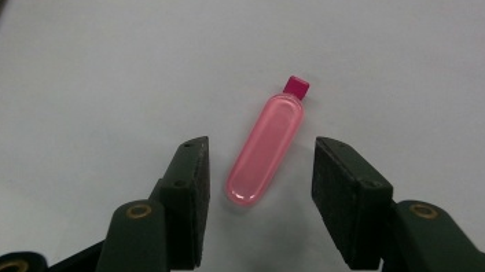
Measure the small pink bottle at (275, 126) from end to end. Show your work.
Actual size ≈ 5.3 cm
Edges: (236, 203), (300, 80)
Size in the image = √((300 - 236)² + (203 - 80)²) = 139 px
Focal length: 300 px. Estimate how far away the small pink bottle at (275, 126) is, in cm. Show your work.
Depth = focal length × actual size / size in the image = 300 × 5.3 / 139 = 11.4 cm
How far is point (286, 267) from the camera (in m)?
0.115
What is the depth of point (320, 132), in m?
0.119
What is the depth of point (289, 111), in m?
0.113
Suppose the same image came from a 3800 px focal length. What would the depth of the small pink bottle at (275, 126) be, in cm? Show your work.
Depth = focal length × actual size / size in the image = 3800 × 5.3 / 139 = 144.9 cm
